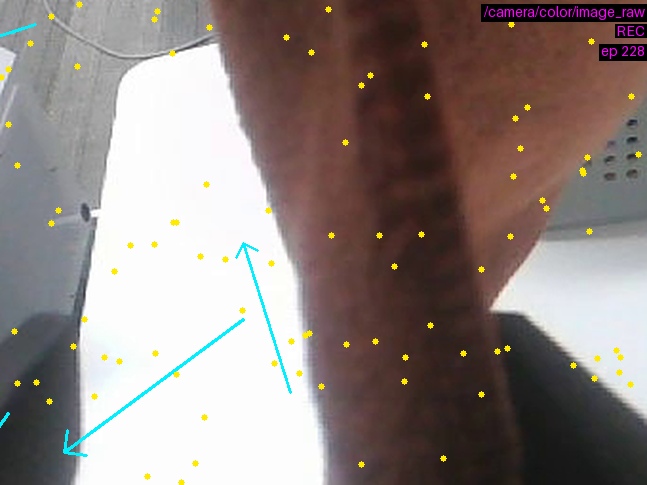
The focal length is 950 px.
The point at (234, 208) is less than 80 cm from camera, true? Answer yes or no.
yes
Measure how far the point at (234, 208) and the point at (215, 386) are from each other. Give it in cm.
approximately 11.3 cm
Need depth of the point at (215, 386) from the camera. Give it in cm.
approximately 44.7 cm
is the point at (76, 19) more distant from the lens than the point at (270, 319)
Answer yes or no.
yes
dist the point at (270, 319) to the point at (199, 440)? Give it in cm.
approximately 6.9 cm
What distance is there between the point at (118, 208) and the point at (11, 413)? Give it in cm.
approximately 44.6 cm
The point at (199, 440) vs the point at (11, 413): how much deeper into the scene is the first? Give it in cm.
approximately 32.8 cm
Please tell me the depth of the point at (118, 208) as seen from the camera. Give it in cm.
approximately 53.8 cm
